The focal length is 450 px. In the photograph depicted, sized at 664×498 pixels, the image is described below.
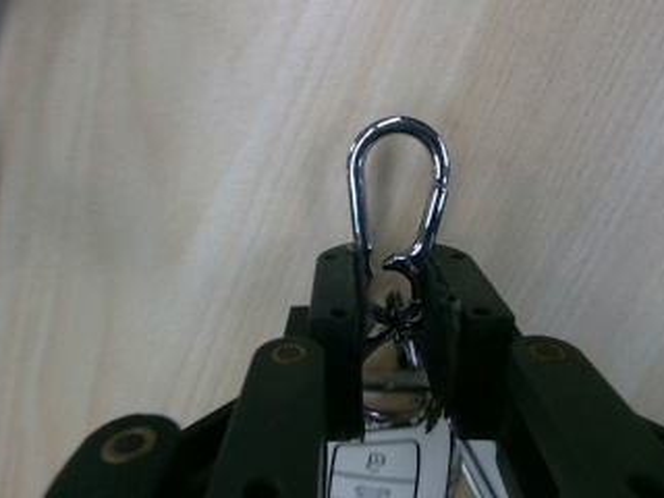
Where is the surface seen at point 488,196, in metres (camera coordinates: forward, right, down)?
(0.114, 0.040, -0.014)

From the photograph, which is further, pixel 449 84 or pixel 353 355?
pixel 449 84

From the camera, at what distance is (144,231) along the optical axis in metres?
0.127

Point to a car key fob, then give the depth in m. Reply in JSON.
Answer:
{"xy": [382, 463], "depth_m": 0.092}

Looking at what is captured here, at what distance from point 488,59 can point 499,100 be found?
10 millimetres

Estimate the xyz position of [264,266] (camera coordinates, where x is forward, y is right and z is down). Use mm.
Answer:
(126, -18, 5)

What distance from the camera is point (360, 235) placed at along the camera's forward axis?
0.101 meters

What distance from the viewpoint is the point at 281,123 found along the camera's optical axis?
0.380 feet

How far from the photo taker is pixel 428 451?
0.091 m

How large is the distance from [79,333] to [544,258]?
135 mm

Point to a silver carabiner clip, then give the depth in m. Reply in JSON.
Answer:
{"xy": [397, 123], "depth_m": 0.086}

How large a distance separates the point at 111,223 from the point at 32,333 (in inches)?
1.77

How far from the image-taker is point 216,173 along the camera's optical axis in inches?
4.76

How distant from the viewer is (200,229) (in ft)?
0.411

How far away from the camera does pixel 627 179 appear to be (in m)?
0.109

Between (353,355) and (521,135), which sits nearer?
(353,355)

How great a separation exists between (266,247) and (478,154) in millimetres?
61

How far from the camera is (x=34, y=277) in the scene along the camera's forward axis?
0.135 metres
